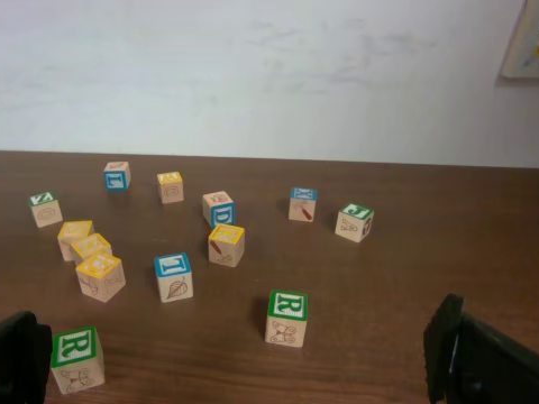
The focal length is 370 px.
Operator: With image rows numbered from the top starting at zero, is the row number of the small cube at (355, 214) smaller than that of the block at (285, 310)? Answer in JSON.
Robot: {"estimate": "yes"}
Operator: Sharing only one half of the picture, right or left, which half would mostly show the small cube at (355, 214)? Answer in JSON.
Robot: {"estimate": "right"}
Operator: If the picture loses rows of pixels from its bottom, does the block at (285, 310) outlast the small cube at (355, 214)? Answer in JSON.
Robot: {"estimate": "no"}
